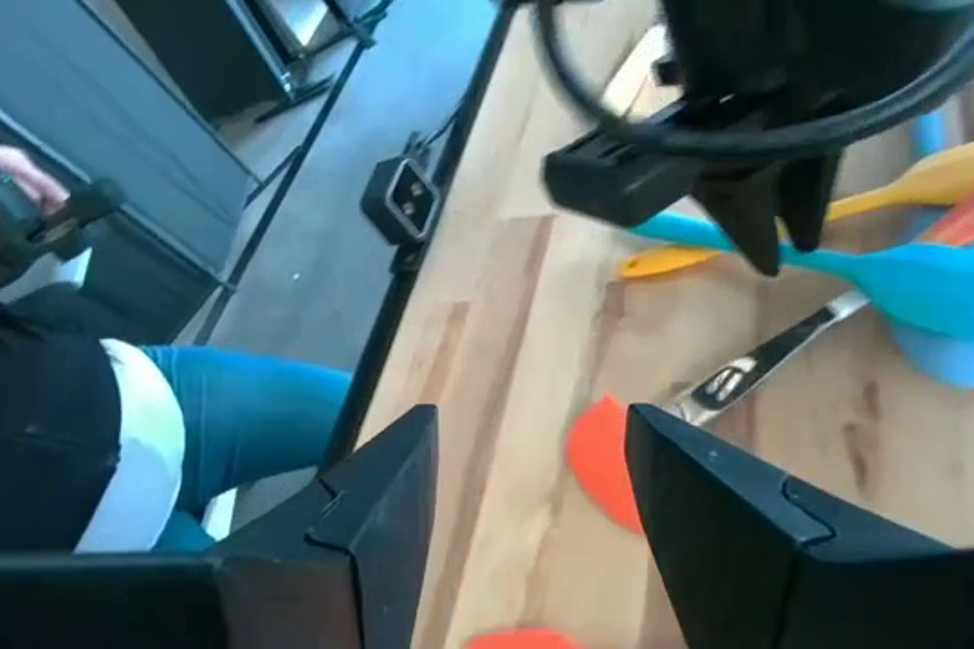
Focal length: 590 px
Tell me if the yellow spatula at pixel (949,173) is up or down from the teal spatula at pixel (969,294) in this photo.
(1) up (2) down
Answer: (1)
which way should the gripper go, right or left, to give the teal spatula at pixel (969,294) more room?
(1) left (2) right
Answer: (1)
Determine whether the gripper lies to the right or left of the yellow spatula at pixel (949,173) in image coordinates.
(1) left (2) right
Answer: (1)
